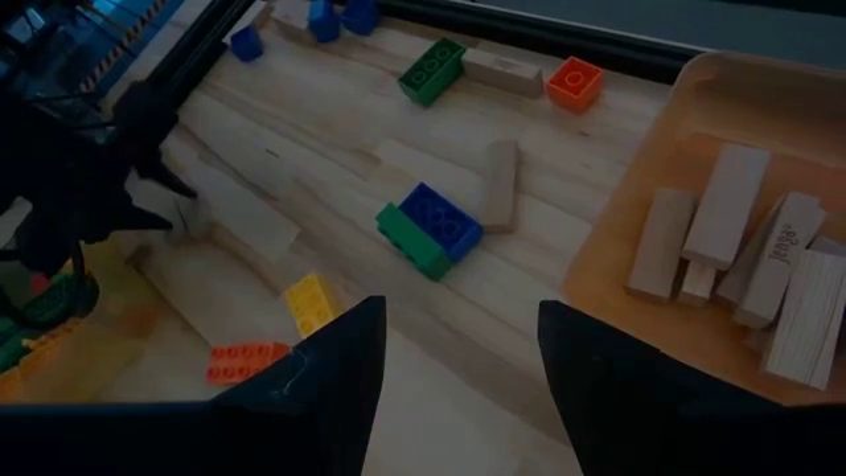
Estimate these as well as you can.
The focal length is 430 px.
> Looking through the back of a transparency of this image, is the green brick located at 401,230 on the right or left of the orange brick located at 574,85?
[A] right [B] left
[A] right
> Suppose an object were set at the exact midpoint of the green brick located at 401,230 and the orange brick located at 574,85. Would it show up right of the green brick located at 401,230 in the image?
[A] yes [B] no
[A] yes
